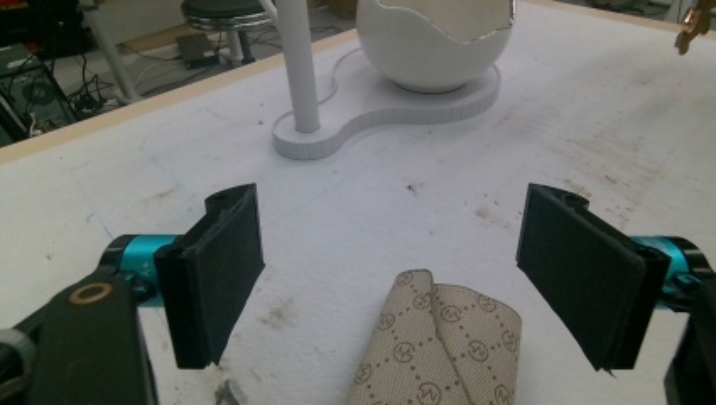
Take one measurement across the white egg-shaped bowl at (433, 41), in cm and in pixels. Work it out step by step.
Physical span ≈ 11.8 cm
Edges: (362, 46), (504, 46)
Span in pixels = 504 - 362 = 142 px
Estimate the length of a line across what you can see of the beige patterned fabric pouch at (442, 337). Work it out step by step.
Physical span ≈ 6.4 cm
Edges: (372, 337), (519, 337)
Span in pixels = 519 - 372 = 147 px
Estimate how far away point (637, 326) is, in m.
0.069
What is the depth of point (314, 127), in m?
0.292
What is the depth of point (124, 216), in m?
0.242
